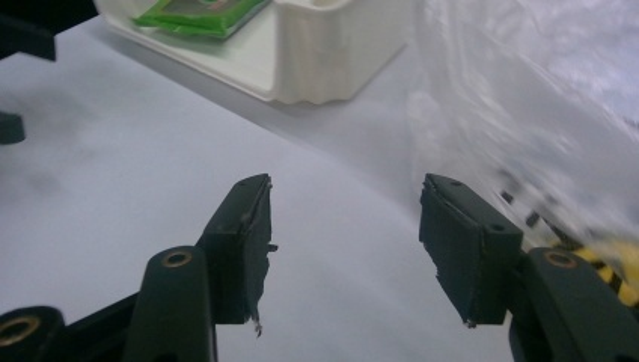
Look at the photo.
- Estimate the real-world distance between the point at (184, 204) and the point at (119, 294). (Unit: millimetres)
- 60 millimetres
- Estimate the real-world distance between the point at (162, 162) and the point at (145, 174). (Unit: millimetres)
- 13 millimetres
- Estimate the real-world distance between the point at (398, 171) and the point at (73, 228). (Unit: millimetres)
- 204 millimetres
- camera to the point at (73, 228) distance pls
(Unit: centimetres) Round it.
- 20 centimetres
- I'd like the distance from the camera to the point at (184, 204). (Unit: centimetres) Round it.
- 20 centimetres
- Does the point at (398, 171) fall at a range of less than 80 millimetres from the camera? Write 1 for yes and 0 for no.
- 0
